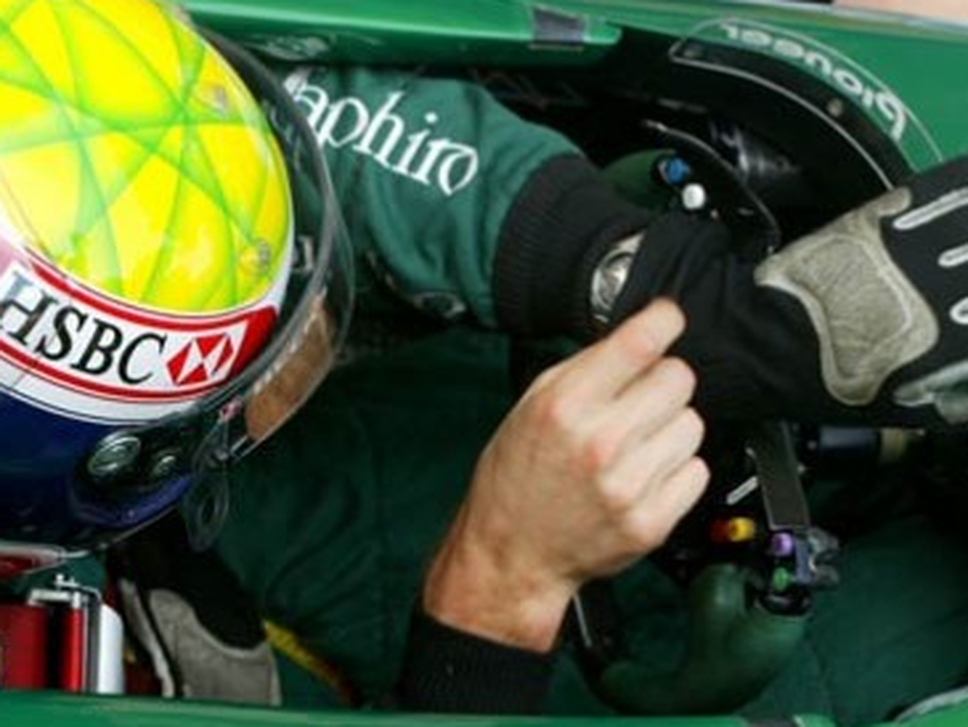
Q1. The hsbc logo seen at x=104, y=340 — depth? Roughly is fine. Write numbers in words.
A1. five feet

